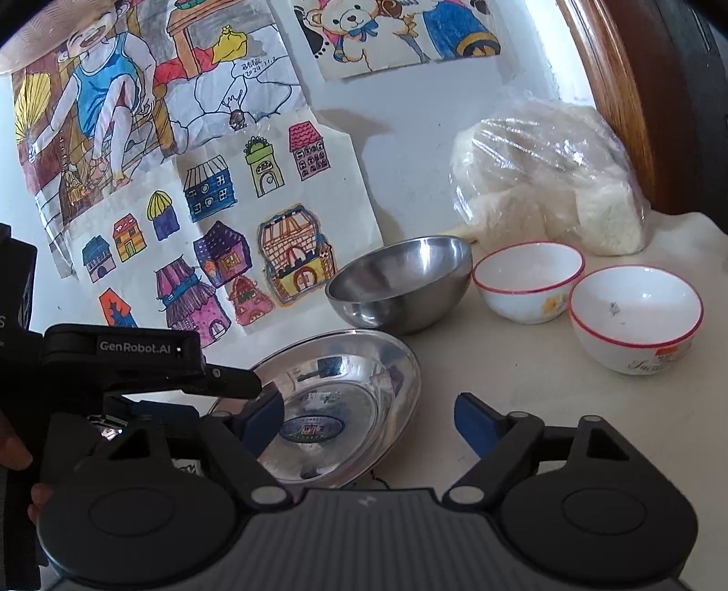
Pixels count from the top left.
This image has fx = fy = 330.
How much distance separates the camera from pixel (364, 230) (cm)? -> roughly 38.1 cm
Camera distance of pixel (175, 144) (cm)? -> roughly 29.5 cm
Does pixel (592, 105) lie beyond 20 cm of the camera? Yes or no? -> yes
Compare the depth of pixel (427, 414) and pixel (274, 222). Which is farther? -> pixel (274, 222)
